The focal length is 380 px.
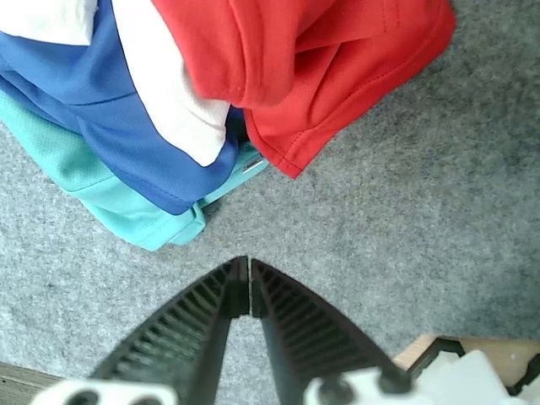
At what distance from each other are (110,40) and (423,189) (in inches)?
6.98

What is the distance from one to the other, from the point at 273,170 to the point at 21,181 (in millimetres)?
196

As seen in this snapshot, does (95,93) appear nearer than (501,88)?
Yes

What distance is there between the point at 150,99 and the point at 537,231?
8.35 inches

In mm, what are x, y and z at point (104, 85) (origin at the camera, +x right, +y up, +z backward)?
(-75, 53, -173)

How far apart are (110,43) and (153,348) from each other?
0.437 ft

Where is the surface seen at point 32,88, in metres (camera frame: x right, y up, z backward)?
(-0.115, 0.056, -0.185)

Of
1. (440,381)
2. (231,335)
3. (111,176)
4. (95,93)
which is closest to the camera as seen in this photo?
(95,93)

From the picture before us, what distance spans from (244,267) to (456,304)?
157 mm

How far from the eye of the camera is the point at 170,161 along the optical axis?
0.638 feet

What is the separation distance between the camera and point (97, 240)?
0.281 m

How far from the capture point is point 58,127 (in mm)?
203

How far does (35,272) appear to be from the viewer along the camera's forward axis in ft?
0.982

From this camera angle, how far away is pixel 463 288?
22.3 cm

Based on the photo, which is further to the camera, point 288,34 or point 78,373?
point 78,373

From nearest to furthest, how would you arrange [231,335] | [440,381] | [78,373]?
[440,381], [231,335], [78,373]

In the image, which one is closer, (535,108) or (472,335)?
(535,108)

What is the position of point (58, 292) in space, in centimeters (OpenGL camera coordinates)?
(-16.3, -6.9, -29.7)

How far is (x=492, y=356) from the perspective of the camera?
0.756ft

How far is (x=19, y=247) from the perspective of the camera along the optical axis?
0.980ft

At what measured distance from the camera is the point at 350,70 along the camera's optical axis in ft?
0.606

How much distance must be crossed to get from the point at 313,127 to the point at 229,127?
0.045 m

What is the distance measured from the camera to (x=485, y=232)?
21.7 cm
